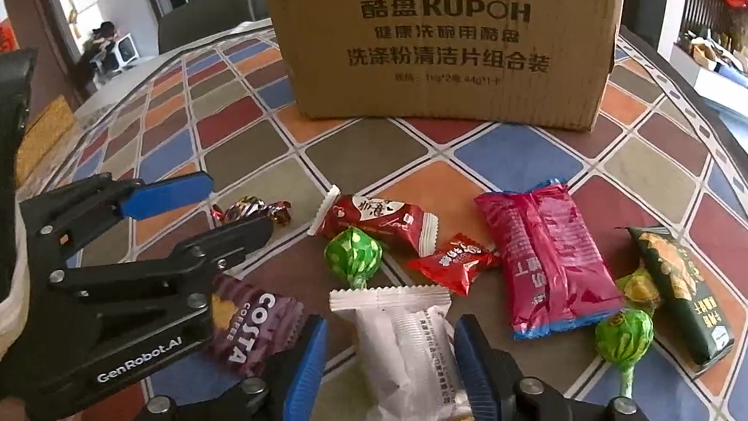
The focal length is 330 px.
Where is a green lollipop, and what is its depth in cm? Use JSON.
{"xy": [354, 255], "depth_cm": 14.1}
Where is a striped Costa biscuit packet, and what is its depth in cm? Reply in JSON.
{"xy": [258, 325], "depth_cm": 14.0}
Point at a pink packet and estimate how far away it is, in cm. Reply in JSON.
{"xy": [547, 261], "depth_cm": 13.1}
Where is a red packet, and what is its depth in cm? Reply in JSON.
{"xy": [376, 217], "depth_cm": 15.6}
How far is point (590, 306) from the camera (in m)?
0.123
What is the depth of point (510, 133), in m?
0.217
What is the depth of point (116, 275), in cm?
8.6
